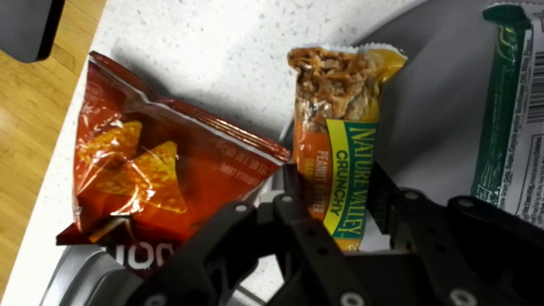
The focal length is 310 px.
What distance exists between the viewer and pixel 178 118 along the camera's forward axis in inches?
6.99

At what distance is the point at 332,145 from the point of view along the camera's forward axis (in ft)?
0.490

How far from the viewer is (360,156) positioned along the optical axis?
15.0cm

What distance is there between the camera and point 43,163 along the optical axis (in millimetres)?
1432

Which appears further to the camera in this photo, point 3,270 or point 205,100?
point 3,270

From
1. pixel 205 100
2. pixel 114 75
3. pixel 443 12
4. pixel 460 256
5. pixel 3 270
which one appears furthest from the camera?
pixel 3 270

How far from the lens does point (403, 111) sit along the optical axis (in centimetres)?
17.9

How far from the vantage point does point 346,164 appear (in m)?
0.151

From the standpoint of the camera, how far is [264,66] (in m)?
0.188

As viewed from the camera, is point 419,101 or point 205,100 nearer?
point 419,101

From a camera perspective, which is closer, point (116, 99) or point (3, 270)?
point (116, 99)

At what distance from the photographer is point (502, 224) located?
0.108 meters

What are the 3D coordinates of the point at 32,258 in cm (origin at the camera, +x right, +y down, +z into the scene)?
(-24.8, 10.8, 32.0)

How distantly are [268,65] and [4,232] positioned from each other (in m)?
2.099

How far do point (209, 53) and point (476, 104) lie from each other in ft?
0.511

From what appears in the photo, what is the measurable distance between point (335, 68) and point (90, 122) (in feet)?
0.446

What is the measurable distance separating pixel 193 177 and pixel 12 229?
79.25 inches

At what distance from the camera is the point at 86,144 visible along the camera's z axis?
0.174 metres

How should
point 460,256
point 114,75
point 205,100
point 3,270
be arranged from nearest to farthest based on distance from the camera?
1. point 460,256
2. point 114,75
3. point 205,100
4. point 3,270

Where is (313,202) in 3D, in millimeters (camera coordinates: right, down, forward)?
(20, 25, 158)

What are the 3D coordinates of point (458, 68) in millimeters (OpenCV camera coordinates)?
(98, -45, 165)

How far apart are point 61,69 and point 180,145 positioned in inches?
53.07

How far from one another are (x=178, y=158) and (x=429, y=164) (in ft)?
0.484
